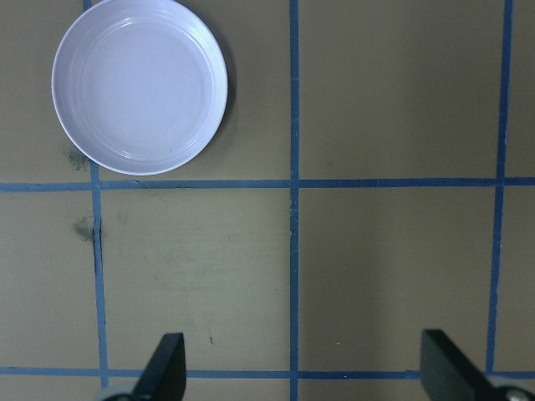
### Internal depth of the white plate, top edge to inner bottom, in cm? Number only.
2.1

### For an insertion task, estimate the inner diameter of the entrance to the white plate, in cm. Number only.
18.5

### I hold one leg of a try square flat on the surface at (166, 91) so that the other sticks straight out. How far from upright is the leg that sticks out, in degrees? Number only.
0

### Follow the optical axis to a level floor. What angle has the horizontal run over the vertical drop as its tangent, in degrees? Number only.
6

